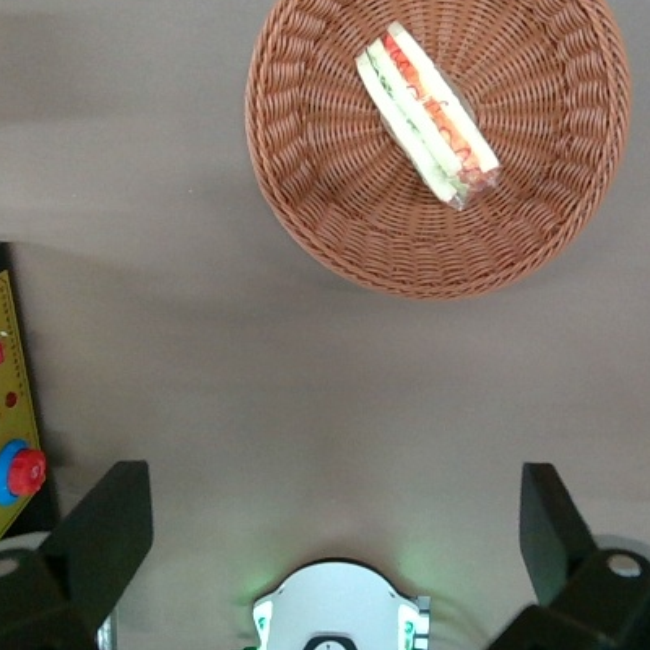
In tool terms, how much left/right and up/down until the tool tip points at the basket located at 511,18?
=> Right: 111mm, up: 192mm
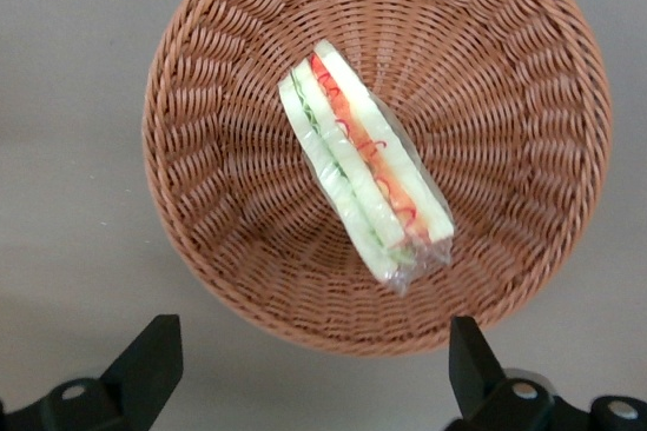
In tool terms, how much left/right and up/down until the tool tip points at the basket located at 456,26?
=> Right: 82mm, up: 127mm
